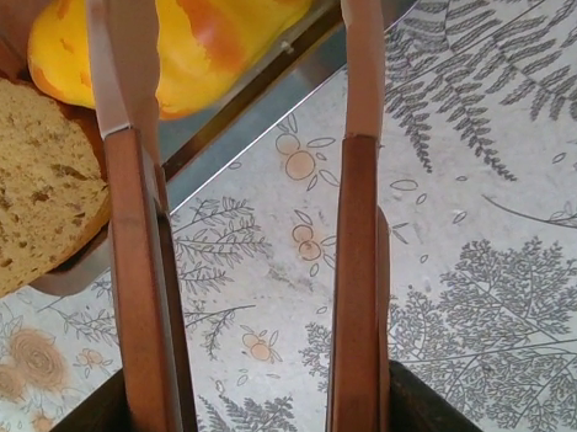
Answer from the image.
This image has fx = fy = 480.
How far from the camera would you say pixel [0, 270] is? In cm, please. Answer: 21.5
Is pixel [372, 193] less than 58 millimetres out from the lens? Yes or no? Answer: No
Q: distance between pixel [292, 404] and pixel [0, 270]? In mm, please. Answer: 155
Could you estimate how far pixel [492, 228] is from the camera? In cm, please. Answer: 18.2
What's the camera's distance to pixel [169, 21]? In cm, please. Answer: 14.7
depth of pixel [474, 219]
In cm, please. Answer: 18.3
